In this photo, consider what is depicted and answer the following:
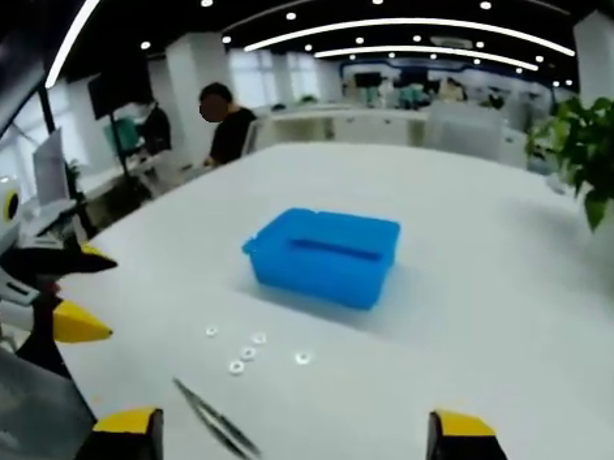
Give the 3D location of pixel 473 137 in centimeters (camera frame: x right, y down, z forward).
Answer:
(91.7, -55.3, 127.7)

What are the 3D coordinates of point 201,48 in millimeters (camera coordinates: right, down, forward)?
(-1424, -2696, 3150)

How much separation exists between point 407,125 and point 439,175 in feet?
6.62

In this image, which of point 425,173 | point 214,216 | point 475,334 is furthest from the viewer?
point 425,173

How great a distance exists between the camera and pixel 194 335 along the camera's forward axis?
0.28 metres

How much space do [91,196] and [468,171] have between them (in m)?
2.19

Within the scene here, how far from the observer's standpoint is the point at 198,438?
0.549 feet

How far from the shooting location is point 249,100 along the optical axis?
5039mm

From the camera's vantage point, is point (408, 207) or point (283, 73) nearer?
point (408, 207)

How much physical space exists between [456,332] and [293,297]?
0.627ft

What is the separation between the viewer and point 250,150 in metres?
2.04

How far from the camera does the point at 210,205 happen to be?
2.145 feet

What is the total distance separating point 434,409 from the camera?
0.571 ft

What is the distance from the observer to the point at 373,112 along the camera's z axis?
2.64m

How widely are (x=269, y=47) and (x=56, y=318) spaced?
6389mm

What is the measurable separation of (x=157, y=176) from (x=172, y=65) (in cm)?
245.1

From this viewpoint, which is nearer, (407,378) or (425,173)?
(407,378)

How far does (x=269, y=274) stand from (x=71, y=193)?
2.809 ft

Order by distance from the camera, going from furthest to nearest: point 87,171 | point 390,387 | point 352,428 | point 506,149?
1. point 87,171
2. point 506,149
3. point 390,387
4. point 352,428

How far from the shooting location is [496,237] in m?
0.40

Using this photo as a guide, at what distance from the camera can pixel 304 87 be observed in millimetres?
5732

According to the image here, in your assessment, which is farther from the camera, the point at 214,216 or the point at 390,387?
the point at 214,216

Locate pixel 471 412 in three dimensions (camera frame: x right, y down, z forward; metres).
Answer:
(0.143, 0.144, 0.163)
